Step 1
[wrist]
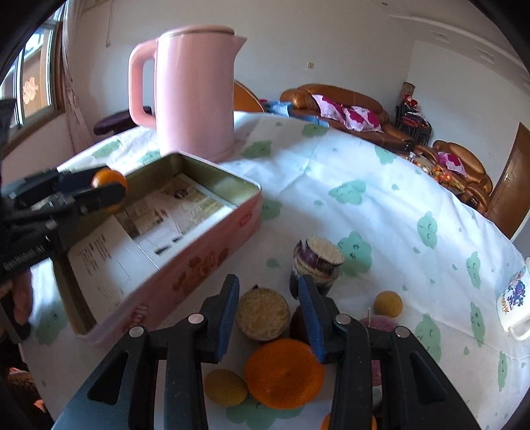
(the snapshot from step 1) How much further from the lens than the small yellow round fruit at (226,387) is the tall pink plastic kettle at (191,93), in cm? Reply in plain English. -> Seen from the camera, the tall pink plastic kettle at (191,93) lies further off than the small yellow round fruit at (226,387) by about 13.3 centimeters.
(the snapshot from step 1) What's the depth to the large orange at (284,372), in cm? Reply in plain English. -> Judging by eye, the large orange at (284,372) is 8.9 centimeters from the camera.
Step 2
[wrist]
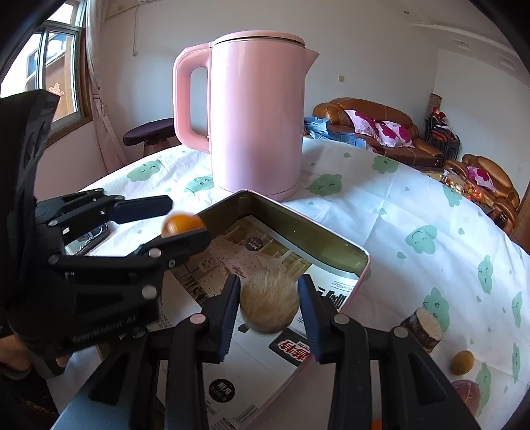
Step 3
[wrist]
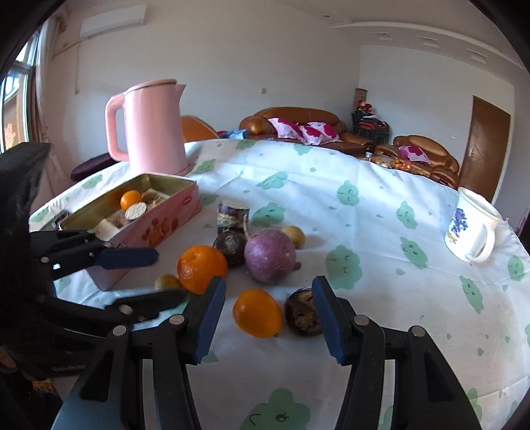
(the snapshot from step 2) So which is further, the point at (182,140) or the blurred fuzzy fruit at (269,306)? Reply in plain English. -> Of the point at (182,140) and the blurred fuzzy fruit at (269,306), the one farther from the camera is the point at (182,140).
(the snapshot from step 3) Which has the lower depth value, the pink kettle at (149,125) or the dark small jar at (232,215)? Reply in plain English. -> Between the pink kettle at (149,125) and the dark small jar at (232,215), the one closer to the camera is the dark small jar.
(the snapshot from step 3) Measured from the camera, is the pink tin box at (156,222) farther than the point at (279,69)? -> Nope
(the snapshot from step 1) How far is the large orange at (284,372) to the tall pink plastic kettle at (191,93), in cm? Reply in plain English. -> The real-world distance between the large orange at (284,372) and the tall pink plastic kettle at (191,93) is approximately 31.9 centimeters.
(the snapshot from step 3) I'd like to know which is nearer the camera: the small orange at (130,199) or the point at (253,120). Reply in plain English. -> Measured from the camera, the closer of the small orange at (130,199) and the point at (253,120) is the small orange at (130,199).
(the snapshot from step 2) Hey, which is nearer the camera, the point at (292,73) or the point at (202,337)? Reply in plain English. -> The nearer to the camera, of the point at (292,73) and the point at (202,337), is the point at (202,337).
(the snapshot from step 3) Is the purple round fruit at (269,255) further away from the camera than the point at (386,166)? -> Nope
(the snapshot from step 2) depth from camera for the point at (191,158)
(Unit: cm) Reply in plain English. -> The z-distance from the camera to the point at (191,158) is 35.3 centimeters.
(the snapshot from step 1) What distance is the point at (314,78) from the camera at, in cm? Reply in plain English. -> From where the picture was taken, the point at (314,78) is about 220.5 centimeters away.
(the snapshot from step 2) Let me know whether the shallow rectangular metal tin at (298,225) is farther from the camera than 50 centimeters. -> Nope
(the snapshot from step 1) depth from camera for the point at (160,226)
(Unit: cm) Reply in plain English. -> The depth of the point at (160,226) is 19.9 centimeters.
